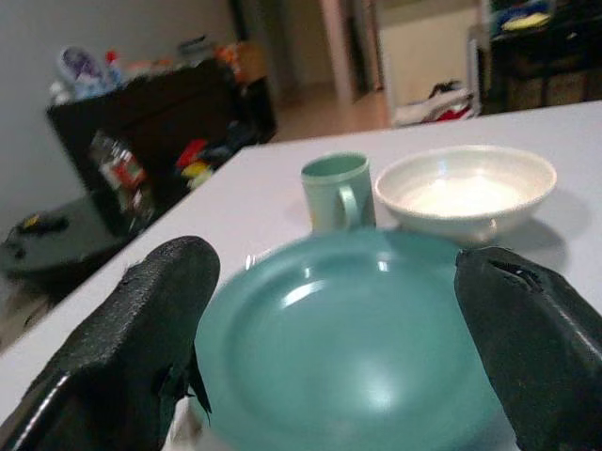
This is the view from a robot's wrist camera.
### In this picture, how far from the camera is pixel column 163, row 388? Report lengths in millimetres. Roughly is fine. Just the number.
69

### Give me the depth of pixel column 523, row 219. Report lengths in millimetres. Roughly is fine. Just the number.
323

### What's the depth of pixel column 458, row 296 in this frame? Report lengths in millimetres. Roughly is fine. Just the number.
99

